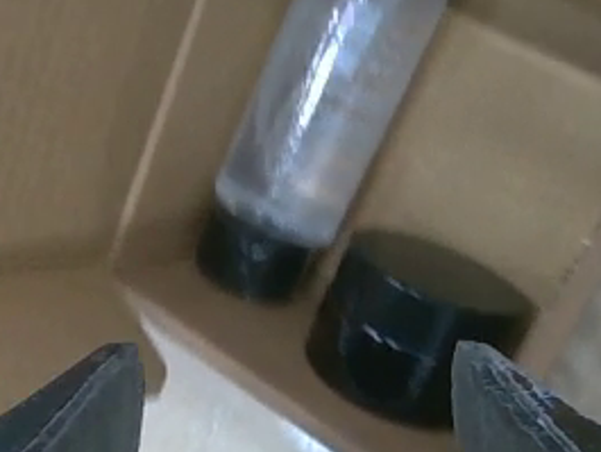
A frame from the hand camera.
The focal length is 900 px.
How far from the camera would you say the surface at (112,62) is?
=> about 20.4 cm
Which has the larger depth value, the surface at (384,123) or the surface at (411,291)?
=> the surface at (384,123)
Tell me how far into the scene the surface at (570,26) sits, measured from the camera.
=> about 22.1 cm
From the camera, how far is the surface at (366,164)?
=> about 24.5 cm
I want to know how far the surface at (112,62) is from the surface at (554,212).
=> about 11.9 cm
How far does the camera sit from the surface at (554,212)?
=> about 23.6 cm
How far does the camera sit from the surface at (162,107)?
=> about 22.3 cm
